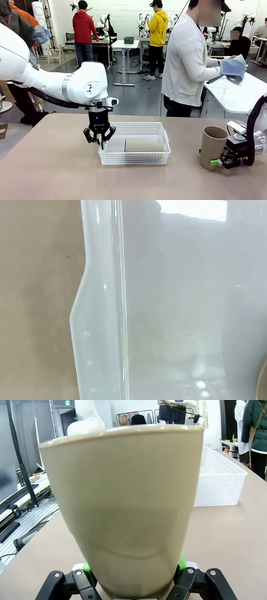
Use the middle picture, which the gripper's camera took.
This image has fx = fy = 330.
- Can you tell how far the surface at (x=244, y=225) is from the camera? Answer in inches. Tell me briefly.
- 6.4 inches from the camera.
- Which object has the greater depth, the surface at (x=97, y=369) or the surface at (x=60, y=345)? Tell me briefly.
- The surface at (x=60, y=345) is more distant.
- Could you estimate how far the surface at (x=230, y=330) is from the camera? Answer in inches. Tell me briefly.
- The depth is 7.3 inches.
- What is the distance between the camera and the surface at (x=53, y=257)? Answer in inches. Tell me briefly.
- About 6.4 inches.
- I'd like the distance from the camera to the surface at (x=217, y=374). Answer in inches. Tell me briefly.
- The camera is 7.8 inches from the surface at (x=217, y=374).
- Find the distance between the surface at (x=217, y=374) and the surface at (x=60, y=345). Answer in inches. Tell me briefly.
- Somewhere around 3.9 inches.
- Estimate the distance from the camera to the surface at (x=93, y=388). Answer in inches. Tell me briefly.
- I'd estimate 3.8 inches.
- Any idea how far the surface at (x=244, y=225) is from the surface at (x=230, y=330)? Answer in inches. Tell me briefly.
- 2.4 inches or so.
